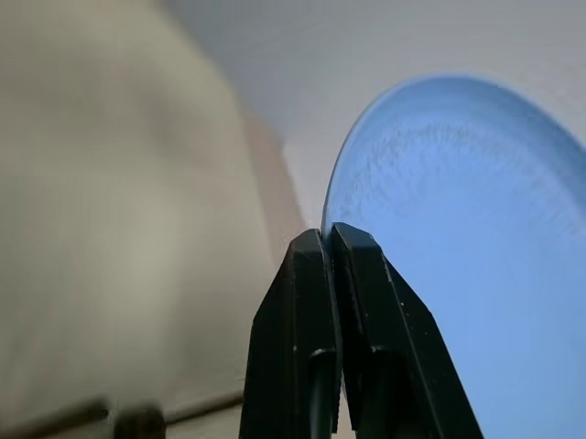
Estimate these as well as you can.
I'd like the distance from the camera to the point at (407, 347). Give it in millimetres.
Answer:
62 mm or so.
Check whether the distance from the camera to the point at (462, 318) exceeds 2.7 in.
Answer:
Yes
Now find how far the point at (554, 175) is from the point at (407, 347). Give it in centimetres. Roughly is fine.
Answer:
17 cm or so.
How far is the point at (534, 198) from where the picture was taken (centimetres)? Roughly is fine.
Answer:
Maybe 17 cm.
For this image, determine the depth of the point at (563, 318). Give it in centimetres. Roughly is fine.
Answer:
About 16 cm.
